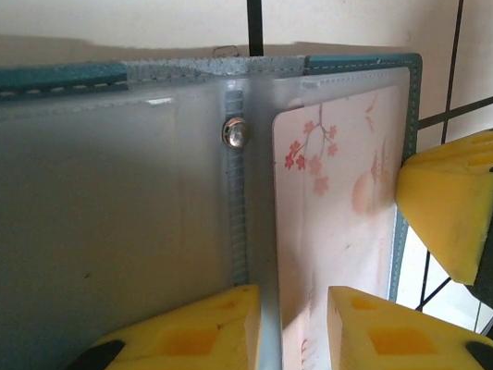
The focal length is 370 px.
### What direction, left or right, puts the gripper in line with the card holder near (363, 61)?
Right for the card holder near (363, 61).

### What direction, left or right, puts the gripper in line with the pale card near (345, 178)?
Right for the pale card near (345, 178).

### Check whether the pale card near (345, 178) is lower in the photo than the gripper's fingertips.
No.

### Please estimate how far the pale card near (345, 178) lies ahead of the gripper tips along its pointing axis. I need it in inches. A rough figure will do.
Something like 1 inch.

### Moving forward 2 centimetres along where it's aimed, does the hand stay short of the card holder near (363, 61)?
yes

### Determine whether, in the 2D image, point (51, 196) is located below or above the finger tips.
Point (51, 196) appears above the finger tips in the 2D image.

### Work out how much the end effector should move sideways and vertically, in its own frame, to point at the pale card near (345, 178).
Shift 1.5 centimetres to the right and 2.4 centimetres up.

